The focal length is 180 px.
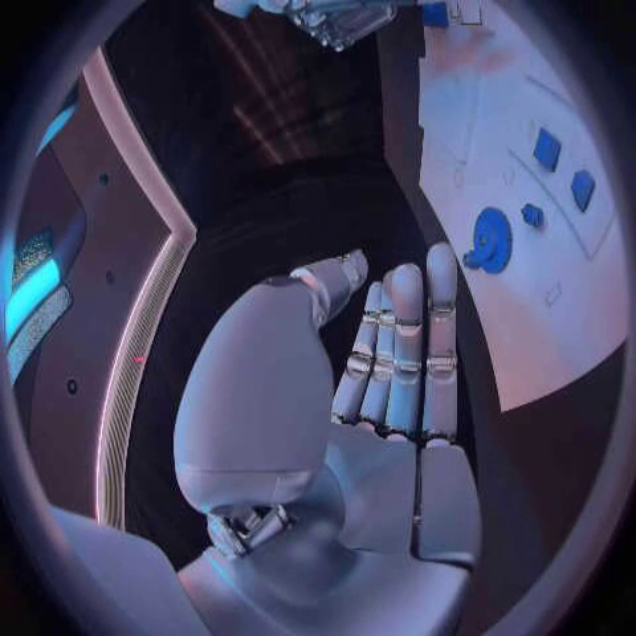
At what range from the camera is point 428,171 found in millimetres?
274

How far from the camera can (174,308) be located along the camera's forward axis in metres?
1.052

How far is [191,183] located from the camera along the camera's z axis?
1.321 meters

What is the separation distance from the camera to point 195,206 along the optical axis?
1.477 metres

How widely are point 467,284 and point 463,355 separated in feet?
0.339

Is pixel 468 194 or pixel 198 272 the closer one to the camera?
pixel 468 194

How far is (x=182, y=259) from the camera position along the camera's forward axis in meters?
1.286

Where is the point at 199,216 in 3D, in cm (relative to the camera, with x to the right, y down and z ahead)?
(-129.6, -86.7, 156.1)

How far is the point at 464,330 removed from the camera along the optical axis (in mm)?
247

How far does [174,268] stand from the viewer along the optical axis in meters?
1.194

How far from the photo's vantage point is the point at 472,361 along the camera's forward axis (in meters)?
0.224

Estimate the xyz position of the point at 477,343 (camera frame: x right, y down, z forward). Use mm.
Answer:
(236, 32, 207)

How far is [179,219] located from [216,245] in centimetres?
68.1

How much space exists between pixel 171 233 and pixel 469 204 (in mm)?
1940

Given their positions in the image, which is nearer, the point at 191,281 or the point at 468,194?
the point at 468,194

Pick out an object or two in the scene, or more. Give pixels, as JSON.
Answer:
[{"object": "board", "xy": [530, 319]}]
